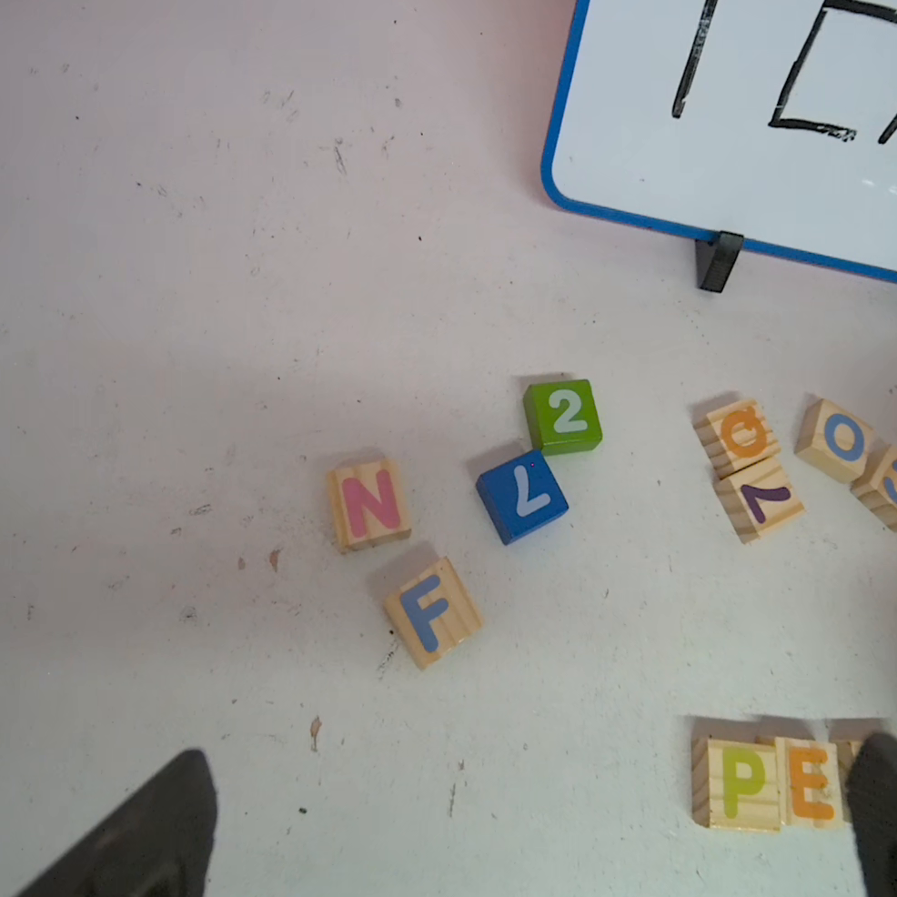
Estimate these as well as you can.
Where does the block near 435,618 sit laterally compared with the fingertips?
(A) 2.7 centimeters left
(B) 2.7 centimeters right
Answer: (A) 2.7 centimeters left
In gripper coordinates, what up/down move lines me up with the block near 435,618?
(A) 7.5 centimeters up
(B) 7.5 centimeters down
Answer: (B) 7.5 centimeters down
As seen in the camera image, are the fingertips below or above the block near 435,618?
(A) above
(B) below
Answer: (B) below
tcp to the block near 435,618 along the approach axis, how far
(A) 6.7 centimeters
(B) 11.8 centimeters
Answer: (B) 11.8 centimeters
